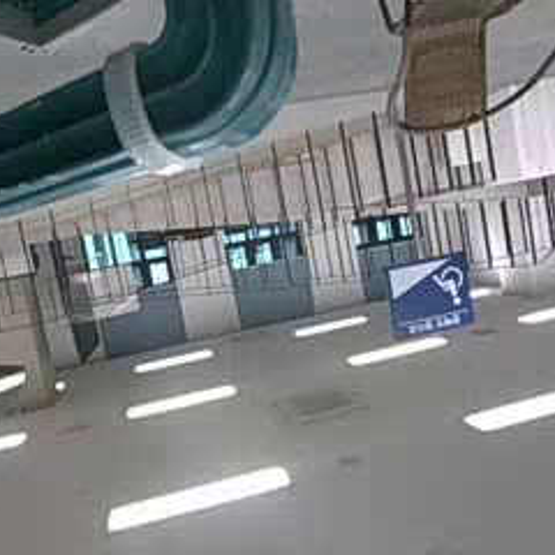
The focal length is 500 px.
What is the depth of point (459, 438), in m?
3.524
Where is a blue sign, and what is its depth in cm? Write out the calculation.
Pixel: (431, 297)
Endpoints: (422, 260), (437, 332)
Size in the image = sqrt((437 - 422)**2 + (332 - 260)**2) = 74 px
True size ~ 55.8 cm
Depth = focal length * true size / size in the image = 500 * 55.8 / 74 = 377.0 cm
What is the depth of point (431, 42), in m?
1.704
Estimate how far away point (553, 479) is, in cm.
282.3
